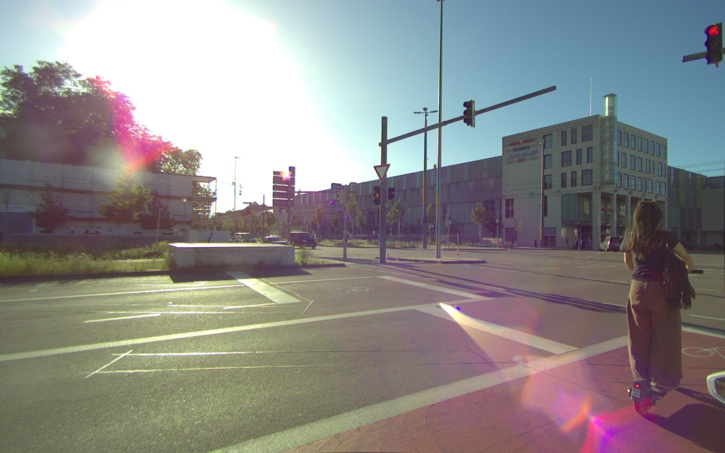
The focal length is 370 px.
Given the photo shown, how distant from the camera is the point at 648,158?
70.5m

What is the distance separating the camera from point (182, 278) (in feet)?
32.1

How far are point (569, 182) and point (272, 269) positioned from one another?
64.4 m

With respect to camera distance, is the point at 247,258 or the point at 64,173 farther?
the point at 64,173

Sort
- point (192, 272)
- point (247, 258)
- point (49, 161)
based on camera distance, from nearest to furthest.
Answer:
point (192, 272) < point (247, 258) < point (49, 161)

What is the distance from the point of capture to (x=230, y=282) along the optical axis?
925cm

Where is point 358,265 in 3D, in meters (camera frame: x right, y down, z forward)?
(-0.27, 1.29, 13.67)

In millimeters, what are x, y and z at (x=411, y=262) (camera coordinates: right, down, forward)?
(1939, 1344, 15548)

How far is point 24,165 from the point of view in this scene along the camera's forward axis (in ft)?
123

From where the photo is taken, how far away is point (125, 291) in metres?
8.01

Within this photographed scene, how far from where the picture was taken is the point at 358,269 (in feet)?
40.3

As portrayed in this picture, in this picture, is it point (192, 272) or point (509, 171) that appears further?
point (509, 171)

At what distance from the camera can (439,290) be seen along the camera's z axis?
8615mm

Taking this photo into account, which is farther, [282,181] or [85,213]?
[85,213]

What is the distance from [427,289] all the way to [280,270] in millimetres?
5169

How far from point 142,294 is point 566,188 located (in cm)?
6869

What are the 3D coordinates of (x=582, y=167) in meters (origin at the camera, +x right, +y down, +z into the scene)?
(36.12, -9.78, 61.71)

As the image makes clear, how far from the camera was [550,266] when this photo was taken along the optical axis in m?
15.6

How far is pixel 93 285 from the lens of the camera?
8530 mm

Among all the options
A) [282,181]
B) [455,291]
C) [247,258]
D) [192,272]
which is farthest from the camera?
[282,181]

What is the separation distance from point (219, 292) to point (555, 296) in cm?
743

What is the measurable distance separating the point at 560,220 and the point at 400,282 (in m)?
64.2

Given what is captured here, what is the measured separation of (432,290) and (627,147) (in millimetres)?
74730
